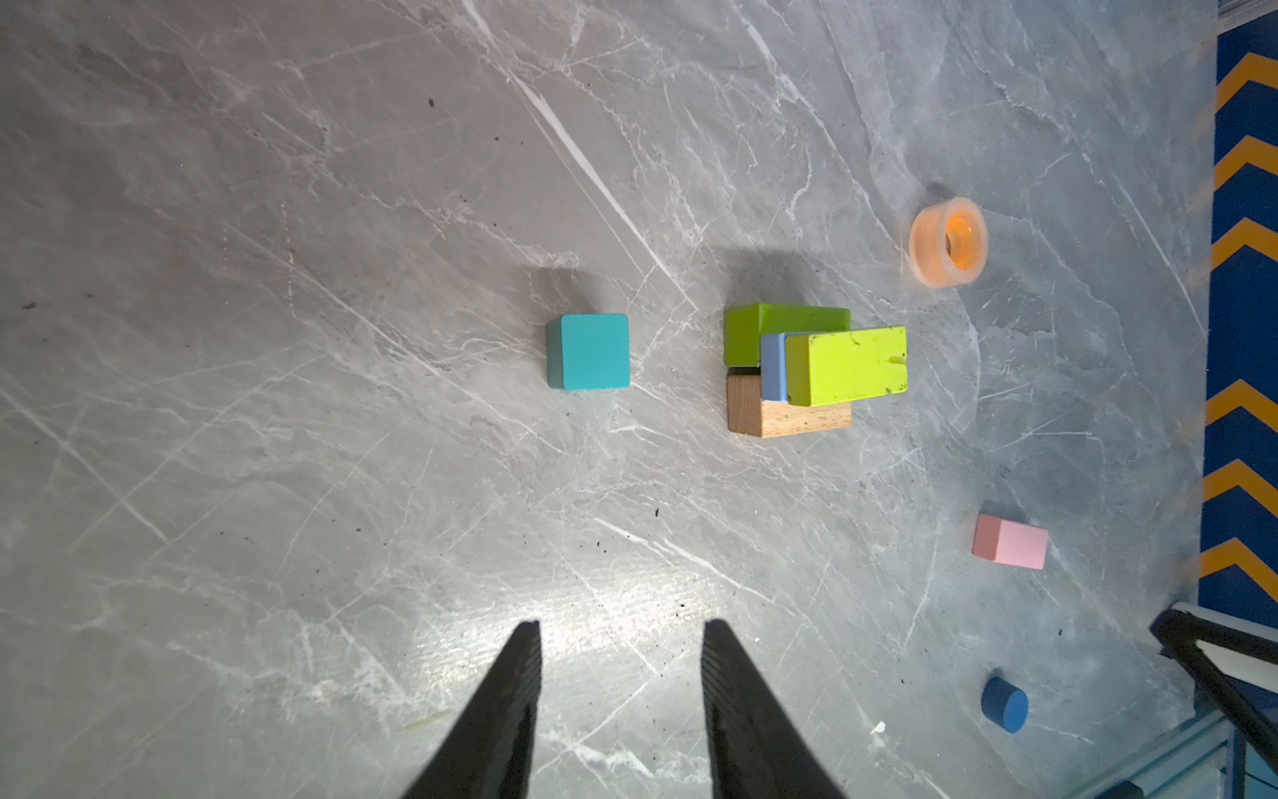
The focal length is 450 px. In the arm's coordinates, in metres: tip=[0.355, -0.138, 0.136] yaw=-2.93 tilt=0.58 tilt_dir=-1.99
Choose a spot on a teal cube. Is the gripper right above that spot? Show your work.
Teal cube: pixel (590, 350)
Going straight down, the gripper lands at: (521, 507)
Gap right in the picture ≈ 0.023 m
Gap up in the picture ≈ 0.067 m
Picture right, in the arm's axes = (cos(yaw), sin(yaw)) = (cos(-2.93), sin(-2.93)) = (-0.978, -0.210)
Picture up, in the arm's axes = (-sin(yaw), cos(yaw)) = (0.210, -0.978)
Move = gap right × picture right + gap up × picture up = 0.023 × (-0.978, -0.210) + 0.067 × (0.210, -0.978) = (-0.008, -0.070) m
Goal = tip + move = (0.355, -0.138) + (-0.008, -0.070) = (0.347, -0.208) m
Distance to move = √((-0.008)² + (-0.070)²) = 0.070 m
Lined up (within 0.02 m)? 0.070 ≥ 0.02, so no
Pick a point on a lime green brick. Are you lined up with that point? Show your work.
Lime green brick: pixel (847, 365)
Going straight down, the gripper lands at: (521, 507)
Gap right in the picture ≈ 0.134 m
Gap up in the picture ≈ 0.061 m
Picture right, in the arm's axes = (cos(yaw), sin(yaw)) = (cos(-2.93), sin(-2.93)) = (-0.978, -0.210)
Picture up, in the arm's axes = (-sin(yaw), cos(yaw)) = (0.210, -0.978)
Move = gap right × picture right + gap up × picture up = 0.134 × (-0.978, -0.210) + 0.061 × (0.210, -0.978) = (-0.118, -0.088) m
Goal = tip + move = (0.355, -0.138) + (-0.118, -0.088) = (0.237, -0.226) m
Distance to move = √((-0.118)² + (-0.088)²) = 0.147 m
Lined up (within 0.02 m)? 0.147 ≥ 0.02, so no
